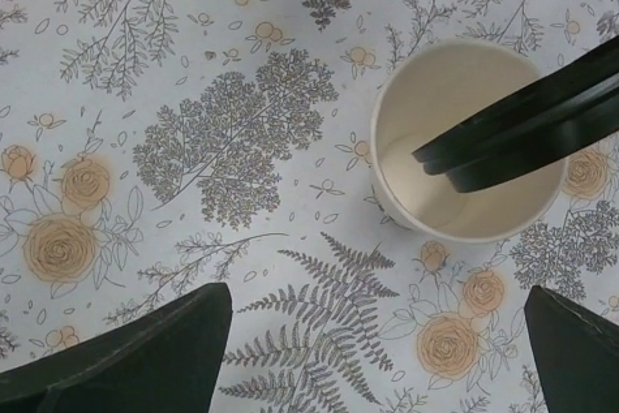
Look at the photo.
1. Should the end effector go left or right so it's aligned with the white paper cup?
right
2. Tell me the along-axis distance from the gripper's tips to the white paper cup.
135 mm
